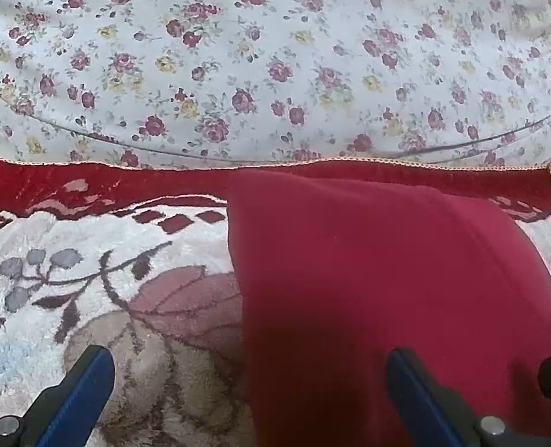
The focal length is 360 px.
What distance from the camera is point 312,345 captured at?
0.14m

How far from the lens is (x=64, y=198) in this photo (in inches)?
12.96

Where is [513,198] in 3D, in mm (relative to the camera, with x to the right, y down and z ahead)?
(340, -42, 430)

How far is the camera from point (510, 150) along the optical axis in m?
0.48

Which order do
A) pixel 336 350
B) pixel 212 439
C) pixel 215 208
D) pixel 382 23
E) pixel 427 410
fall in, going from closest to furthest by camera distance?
pixel 427 410 < pixel 336 350 < pixel 212 439 < pixel 215 208 < pixel 382 23

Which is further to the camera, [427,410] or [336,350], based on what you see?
[336,350]

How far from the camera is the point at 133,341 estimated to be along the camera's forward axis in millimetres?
198

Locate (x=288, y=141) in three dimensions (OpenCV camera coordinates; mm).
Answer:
(17, -103, 442)

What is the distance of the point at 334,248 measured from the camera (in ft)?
0.55

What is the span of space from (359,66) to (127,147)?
0.32 m

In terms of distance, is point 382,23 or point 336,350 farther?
point 382,23

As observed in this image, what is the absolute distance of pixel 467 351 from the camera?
5.24 inches

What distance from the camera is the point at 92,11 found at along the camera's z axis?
39.0 centimetres

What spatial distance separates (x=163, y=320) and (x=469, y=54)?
563mm

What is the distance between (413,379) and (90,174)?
1.350 ft

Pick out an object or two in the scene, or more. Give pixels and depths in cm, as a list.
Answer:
- floral quilt [255,32]: 40.9 cm
- red-and-white flowered plush blanket [21,295]: 21.5 cm
- dark red garment [372,325]: 13.9 cm

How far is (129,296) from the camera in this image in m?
0.23

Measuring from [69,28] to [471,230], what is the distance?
52.4cm
